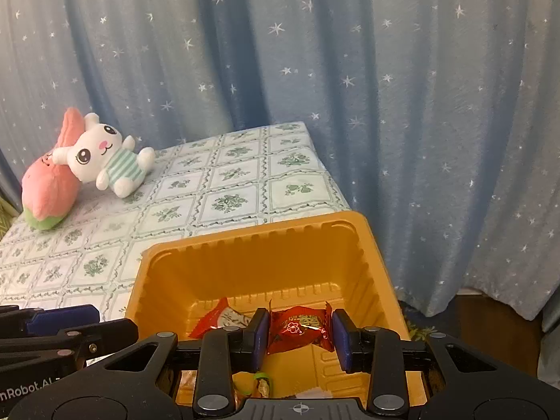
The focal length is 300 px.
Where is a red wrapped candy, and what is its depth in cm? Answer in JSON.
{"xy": [299, 326], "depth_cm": 13.6}
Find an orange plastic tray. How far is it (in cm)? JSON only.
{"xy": [261, 232], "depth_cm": 27.7}
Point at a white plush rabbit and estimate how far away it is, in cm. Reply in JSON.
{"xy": [105, 159], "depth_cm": 45.1}
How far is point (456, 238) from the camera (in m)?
0.779
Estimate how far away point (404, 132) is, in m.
0.657
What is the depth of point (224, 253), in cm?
28.2
